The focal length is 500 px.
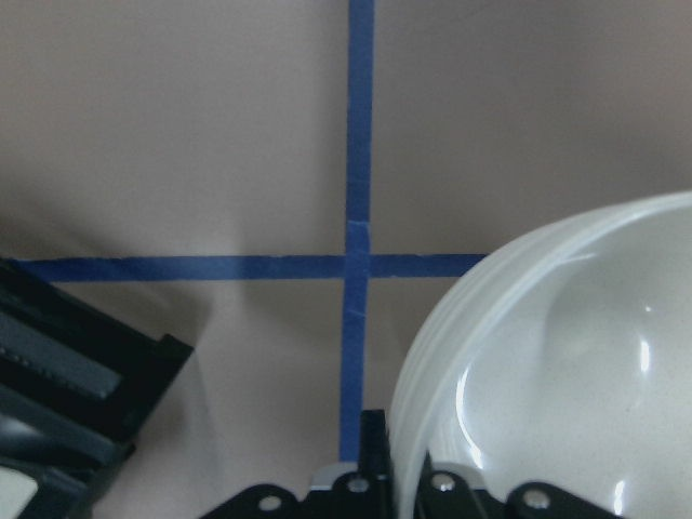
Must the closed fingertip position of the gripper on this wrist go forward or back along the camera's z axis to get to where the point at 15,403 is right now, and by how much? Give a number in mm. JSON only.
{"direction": "back", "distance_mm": 32}

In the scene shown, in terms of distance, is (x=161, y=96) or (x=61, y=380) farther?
(x=161, y=96)

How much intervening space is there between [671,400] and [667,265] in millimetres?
53

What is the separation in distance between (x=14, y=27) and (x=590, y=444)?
268 millimetres

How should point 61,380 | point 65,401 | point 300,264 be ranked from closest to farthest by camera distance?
1. point 65,401
2. point 61,380
3. point 300,264

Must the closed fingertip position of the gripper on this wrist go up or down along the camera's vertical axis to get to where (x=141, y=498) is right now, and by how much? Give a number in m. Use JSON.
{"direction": "down", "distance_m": 0.046}

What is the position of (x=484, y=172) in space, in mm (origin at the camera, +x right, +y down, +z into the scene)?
(56, -37, 208)

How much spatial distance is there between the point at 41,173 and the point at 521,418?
211 mm

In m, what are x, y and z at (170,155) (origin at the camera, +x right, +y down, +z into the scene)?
(-0.070, -0.042, 0.196)

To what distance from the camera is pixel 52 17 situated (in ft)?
0.604

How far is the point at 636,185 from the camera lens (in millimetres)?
215

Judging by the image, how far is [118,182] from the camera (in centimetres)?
19.6

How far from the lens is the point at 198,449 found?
0.711 feet

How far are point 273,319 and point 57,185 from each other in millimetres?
98

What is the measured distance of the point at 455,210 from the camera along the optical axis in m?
0.209

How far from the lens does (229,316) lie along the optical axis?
0.684 feet

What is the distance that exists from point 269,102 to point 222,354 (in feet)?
0.344

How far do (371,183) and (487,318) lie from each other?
8.9 cm

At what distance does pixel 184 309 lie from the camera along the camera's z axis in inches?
8.12

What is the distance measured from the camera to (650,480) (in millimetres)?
181

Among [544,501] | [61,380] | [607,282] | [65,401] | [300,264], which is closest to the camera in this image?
[544,501]

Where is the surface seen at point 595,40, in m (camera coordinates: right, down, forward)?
(0.100, -0.090, 0.203)

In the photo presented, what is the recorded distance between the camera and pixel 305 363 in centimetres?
21.5

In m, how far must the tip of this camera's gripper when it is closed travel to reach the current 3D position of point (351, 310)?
0.065

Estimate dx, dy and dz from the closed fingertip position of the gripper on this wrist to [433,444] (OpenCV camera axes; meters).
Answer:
(0.020, 0.013, 0.033)

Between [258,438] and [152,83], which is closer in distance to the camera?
[152,83]

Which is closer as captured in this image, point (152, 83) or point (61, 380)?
point (61, 380)
